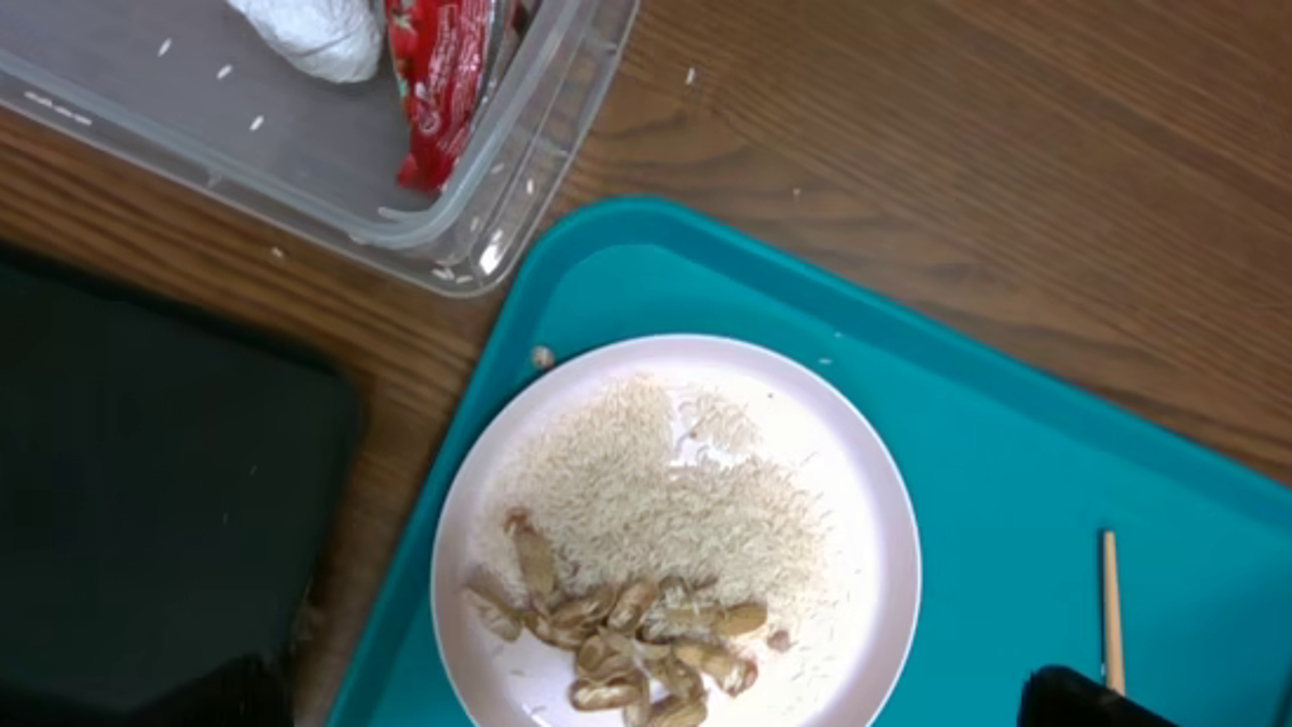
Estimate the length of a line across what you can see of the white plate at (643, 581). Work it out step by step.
Real size ≈ 18.6 cm
Edges: (434, 581), (918, 581)
Apparent size = 918 - 434 = 484 px
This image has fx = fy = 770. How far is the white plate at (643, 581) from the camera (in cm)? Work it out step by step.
Distance from the camera = focal length · real size / apparent size = 770 · 18.6 / 484 = 29.6 cm
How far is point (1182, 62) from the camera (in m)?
0.331
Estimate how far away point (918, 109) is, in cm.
31.8
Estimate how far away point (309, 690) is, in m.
0.295
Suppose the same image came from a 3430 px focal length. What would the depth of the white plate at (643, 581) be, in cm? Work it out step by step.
Distance from the camera = focal length · real size / apparent size = 3430 · 18.6 / 484 = 131.8 cm
